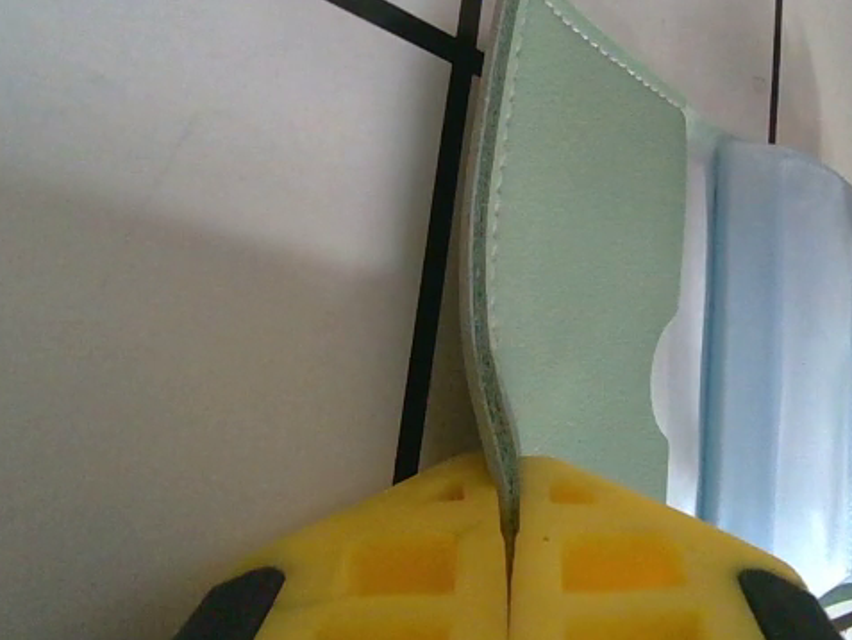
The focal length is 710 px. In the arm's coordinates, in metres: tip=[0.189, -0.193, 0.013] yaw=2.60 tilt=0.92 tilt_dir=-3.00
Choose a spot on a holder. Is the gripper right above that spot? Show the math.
Holder: at (584, 267)
Spot straight below the gripper: (461, 484)
Offset right in the picture ≈ 0.017 m
Offset up in the picture ≈ 0.030 m
Picture right, in the arm's axes = (cos(yaw), sin(yaw)) = (cos(2.60), sin(2.60)) = (-0.857, 0.516)
Picture up, in the arm's axes = (-sin(yaw), cos(yaw)) = (-0.516, -0.857)
Move = offset right * picture right + offset up * picture up = 0.017 * (-0.857, 0.516) + 0.030 * (-0.516, -0.857) = (-0.030, -0.017) m
New position = tip + move = (0.189, -0.193) + (-0.030, -0.017) = (0.159, -0.210) m
Distance to move = sqrt((-0.030)^2 + (-0.017)^2) = 0.034 m
Lined up (within 0.02 m)? 0.034 >= 0.02, so no
